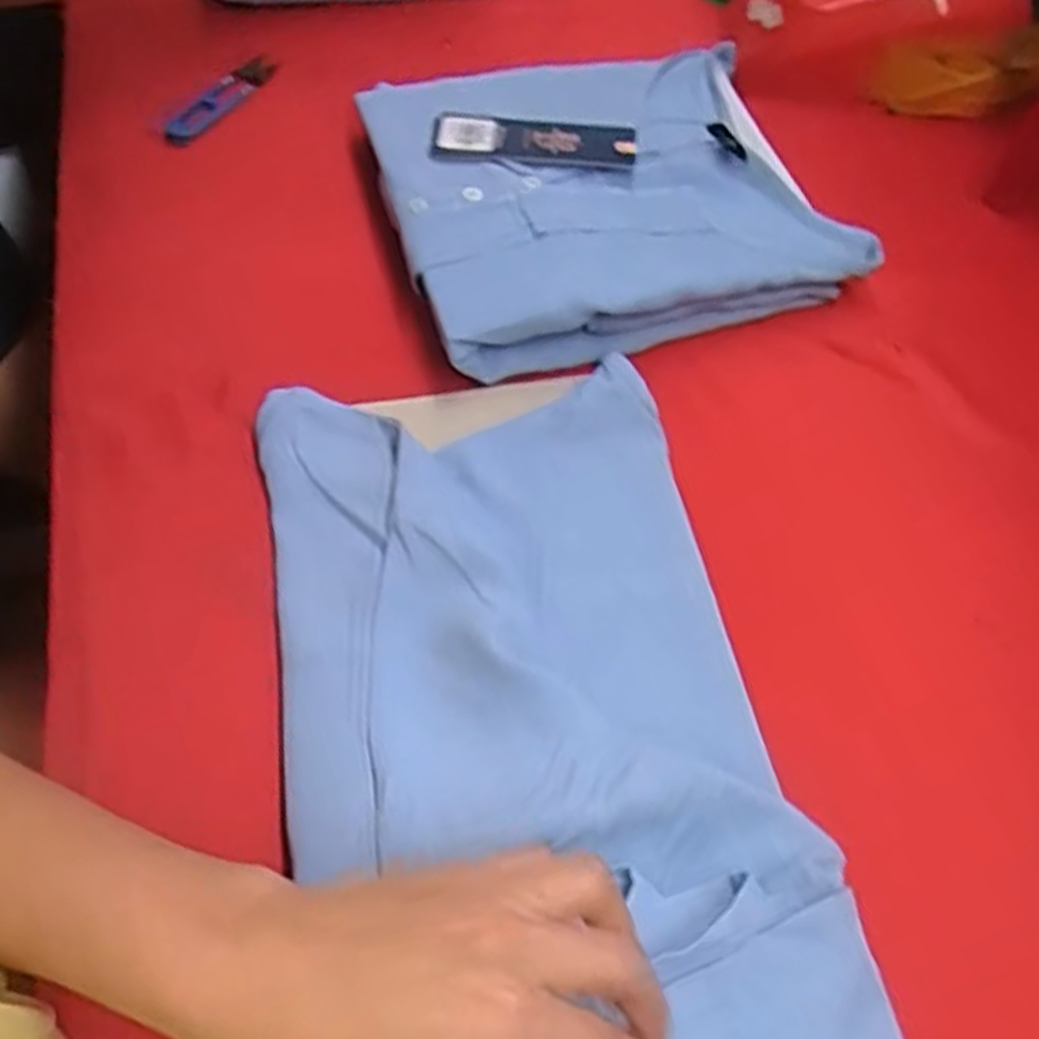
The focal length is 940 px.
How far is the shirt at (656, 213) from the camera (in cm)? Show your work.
Opposite edges: (440, 335), (876, 235)
True span ≈ 27.2 cm
Span in the image = √((876 − 440)² + (335 − 235)²) = 447 px
Depth = focal length × true span / span in the image = 940 × 27.2 / 447 = 57.2 cm
